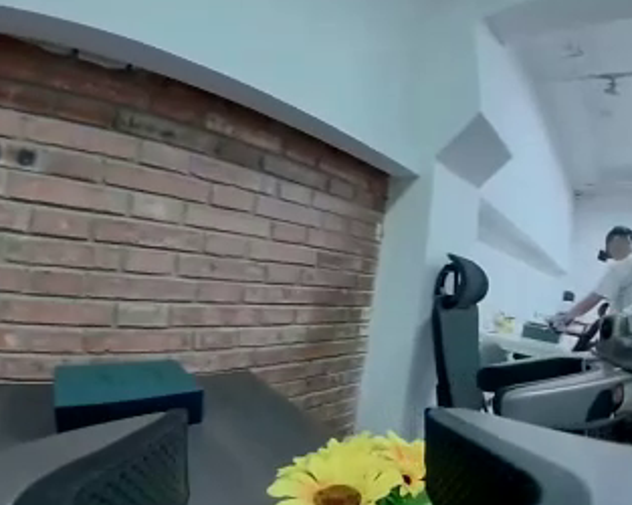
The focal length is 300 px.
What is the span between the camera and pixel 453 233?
3.595 feet

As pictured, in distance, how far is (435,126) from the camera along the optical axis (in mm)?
993

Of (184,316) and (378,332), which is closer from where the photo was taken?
(184,316)

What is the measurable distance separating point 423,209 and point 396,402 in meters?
0.674

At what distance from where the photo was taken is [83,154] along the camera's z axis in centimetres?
49.1

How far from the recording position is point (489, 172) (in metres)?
1.165

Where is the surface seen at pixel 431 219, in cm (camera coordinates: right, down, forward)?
(38.6, -11.4, 99.2)

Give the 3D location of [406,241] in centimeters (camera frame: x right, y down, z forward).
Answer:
(31.4, -4.0, 103.6)

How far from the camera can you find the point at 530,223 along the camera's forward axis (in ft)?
7.035

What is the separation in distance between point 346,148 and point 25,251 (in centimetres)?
81.3

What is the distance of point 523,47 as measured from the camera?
204.7cm

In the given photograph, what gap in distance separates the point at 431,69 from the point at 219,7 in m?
0.826

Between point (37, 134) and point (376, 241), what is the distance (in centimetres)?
100.5

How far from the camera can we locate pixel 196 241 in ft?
2.171

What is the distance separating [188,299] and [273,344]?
0.910 ft

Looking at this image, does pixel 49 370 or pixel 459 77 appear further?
pixel 459 77

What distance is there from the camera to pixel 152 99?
0.570 metres

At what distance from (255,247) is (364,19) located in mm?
758

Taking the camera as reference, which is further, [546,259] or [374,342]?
[546,259]

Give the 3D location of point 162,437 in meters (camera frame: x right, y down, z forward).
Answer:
(-0.040, 0.048, 0.066)

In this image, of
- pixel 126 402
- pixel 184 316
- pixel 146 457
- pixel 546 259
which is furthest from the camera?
pixel 546 259

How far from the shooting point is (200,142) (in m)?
0.652

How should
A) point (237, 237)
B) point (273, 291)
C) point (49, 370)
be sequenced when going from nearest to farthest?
1. point (49, 370)
2. point (237, 237)
3. point (273, 291)
